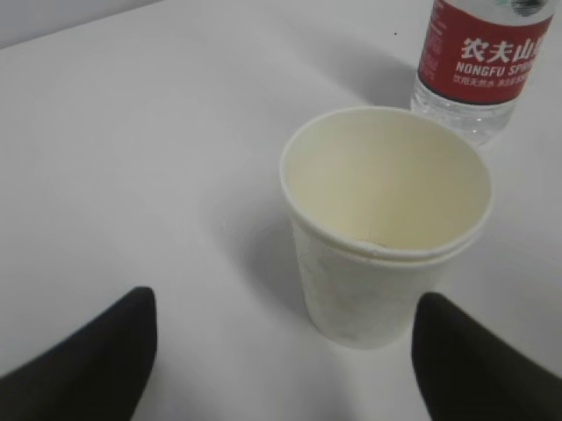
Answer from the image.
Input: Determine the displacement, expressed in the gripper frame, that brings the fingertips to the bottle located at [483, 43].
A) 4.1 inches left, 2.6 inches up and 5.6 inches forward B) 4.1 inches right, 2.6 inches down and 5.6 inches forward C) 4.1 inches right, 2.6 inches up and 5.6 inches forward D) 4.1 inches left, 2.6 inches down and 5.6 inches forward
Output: C)
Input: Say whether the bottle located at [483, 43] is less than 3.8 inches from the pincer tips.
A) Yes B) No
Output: B)
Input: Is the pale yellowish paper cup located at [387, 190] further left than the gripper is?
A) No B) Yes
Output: A)
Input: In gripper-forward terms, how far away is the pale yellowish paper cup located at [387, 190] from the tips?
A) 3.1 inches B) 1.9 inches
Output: A)
